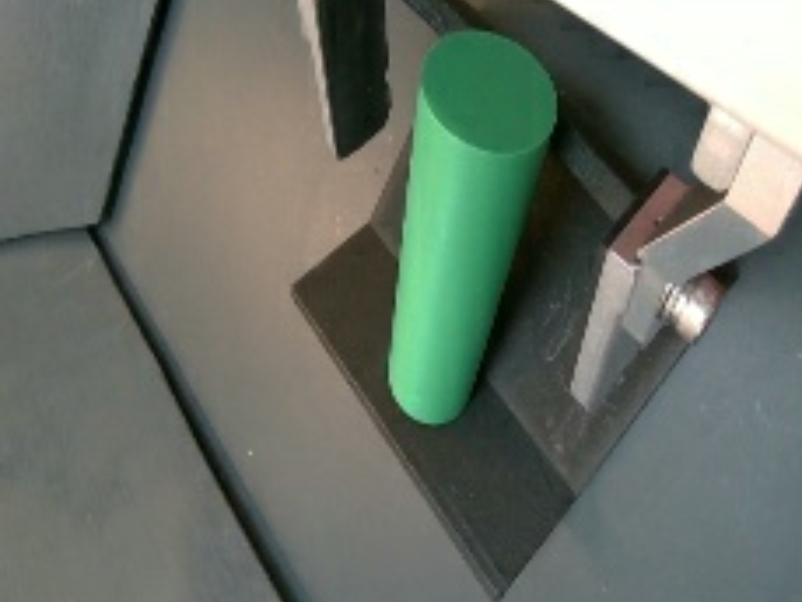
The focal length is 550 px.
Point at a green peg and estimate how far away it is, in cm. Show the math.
Position in the image: (460, 243)
Edge pixels: (405, 221), (519, 236)
Size in the image = √((519 - 405)² + (236 - 221)²) = 115 px
Actual size ≈ 3.0 cm
Distance from the camera = focal length · actual size / size in the image = 550 · 3.0 / 115 = 14.3 cm
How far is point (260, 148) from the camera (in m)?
0.274
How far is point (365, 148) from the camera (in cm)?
23.9
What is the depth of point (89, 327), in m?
0.332
